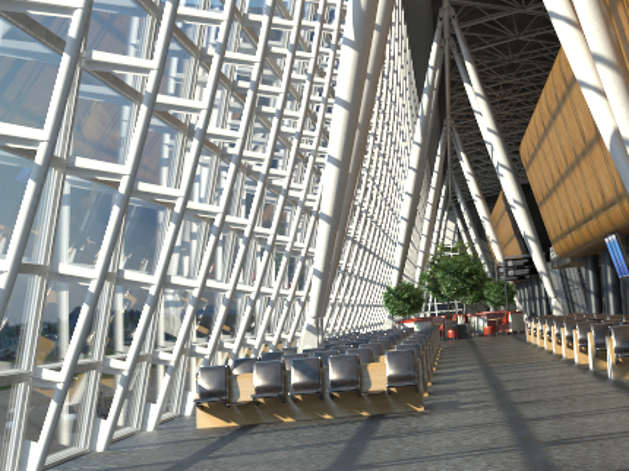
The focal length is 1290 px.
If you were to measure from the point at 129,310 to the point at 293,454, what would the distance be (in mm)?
4578

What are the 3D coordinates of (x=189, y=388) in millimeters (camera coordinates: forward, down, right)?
(22314, 2668, -2181)

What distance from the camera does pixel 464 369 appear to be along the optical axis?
2896 cm

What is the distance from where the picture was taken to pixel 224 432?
56.5ft

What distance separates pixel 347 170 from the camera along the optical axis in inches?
1006

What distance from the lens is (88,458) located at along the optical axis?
15.1 m

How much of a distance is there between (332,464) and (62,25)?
5.10 m

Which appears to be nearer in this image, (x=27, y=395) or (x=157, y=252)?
(x=27, y=395)

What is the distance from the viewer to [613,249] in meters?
37.2

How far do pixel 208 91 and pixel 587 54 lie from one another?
1372cm

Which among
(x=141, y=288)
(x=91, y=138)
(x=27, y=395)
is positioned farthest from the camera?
(x=141, y=288)

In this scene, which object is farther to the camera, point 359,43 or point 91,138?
point 359,43

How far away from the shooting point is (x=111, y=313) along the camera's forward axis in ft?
54.0

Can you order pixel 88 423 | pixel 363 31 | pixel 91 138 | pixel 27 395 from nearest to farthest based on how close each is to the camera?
pixel 27 395 < pixel 91 138 < pixel 88 423 < pixel 363 31

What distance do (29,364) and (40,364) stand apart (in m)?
0.46

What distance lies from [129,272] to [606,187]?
20.3m

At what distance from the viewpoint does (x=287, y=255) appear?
26710 mm

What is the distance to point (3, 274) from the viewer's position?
10.6 m

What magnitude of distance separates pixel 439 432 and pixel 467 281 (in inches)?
1695

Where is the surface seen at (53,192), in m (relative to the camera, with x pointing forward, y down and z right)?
(13.40, -0.44, -2.71)

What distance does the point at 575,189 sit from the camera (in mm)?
40113

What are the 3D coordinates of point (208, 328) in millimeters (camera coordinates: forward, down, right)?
(23219, 1686, -1919)
